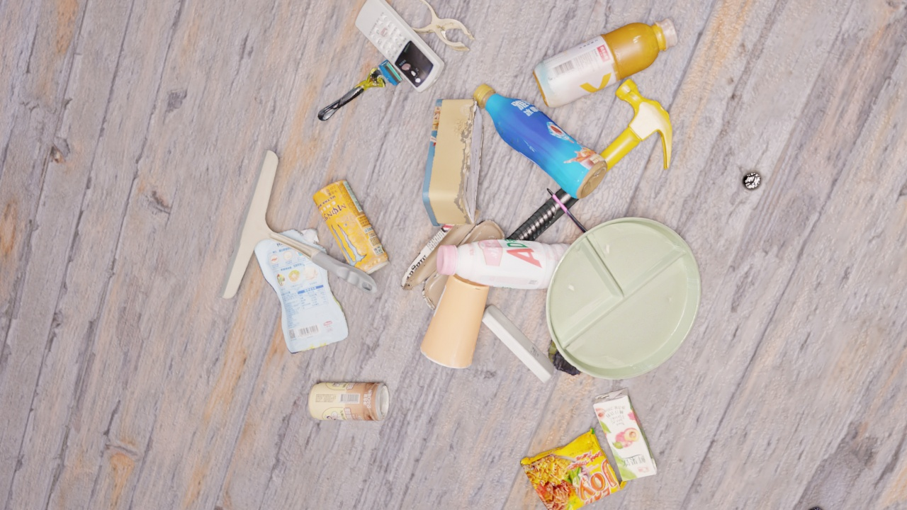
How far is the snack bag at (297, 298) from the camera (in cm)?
102.3
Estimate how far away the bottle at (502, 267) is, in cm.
89.9
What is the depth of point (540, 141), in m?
0.864
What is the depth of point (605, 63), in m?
0.846
